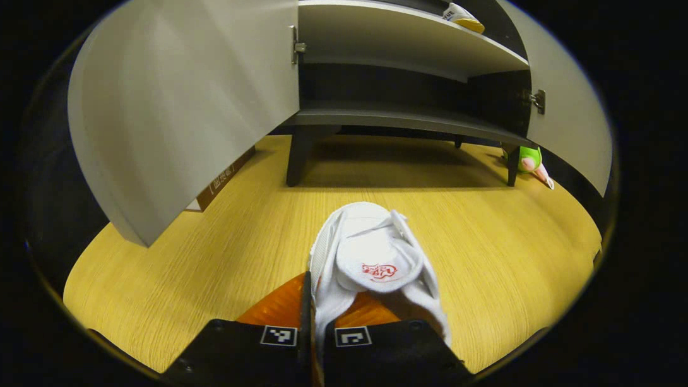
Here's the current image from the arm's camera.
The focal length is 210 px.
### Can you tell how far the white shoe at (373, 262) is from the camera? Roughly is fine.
Looking through the camera, the white shoe at (373, 262) is about 14 cm away.

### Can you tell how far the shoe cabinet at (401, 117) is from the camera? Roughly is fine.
Looking through the camera, the shoe cabinet at (401, 117) is about 24 cm away.

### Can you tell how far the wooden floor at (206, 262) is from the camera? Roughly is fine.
Looking through the camera, the wooden floor at (206, 262) is about 17 cm away.

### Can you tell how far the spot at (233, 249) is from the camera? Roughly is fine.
Looking through the camera, the spot at (233, 249) is about 20 cm away.

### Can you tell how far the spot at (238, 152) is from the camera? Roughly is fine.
Looking through the camera, the spot at (238, 152) is about 10 cm away.

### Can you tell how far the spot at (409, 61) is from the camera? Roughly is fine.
Looking through the camera, the spot at (409, 61) is about 36 cm away.

